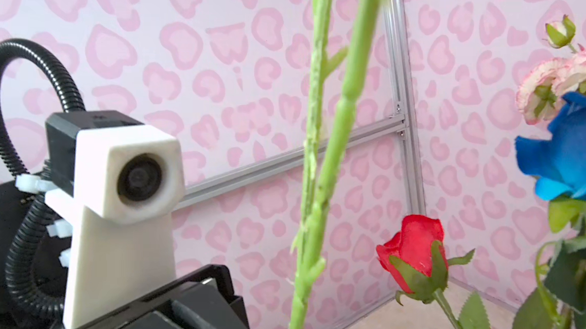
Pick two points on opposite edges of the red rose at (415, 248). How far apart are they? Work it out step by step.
True size ≈ 5.6 cm
Edge pixels: (391, 274), (440, 223)
Size in the image = √((440 - 391)² + (274 - 223)²) = 71 px
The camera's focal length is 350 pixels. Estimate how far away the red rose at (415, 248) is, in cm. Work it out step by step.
Distance = focal length × true size / size in the image = 350 × 5.6 / 71 = 27.6 cm
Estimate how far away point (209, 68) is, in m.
0.641
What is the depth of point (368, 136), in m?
0.797
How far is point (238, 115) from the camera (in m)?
0.683
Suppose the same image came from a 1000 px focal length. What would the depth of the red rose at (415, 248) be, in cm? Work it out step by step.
Distance = focal length × true size / size in the image = 1000 × 5.6 / 71 = 78.9 cm
